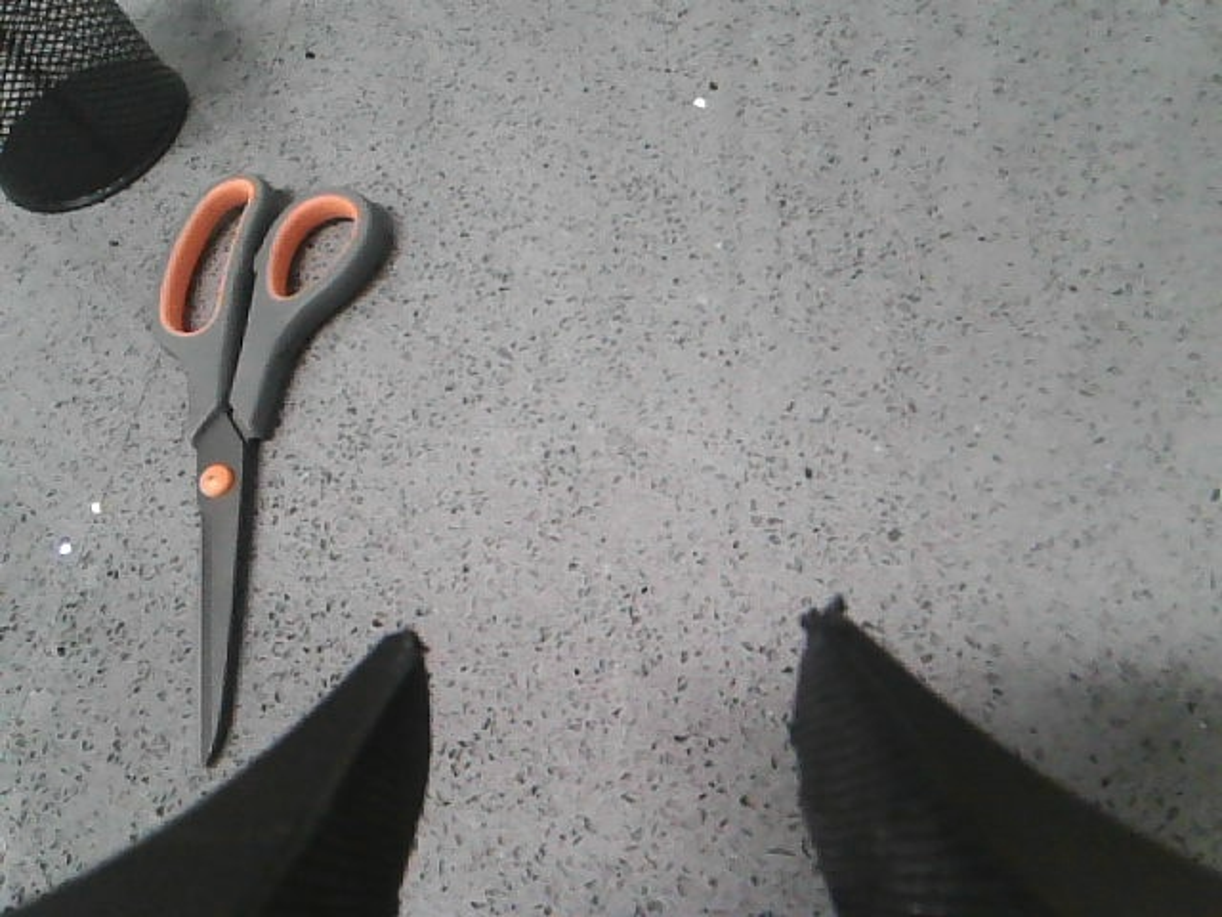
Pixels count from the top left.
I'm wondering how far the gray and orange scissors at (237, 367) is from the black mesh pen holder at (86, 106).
0.137 m
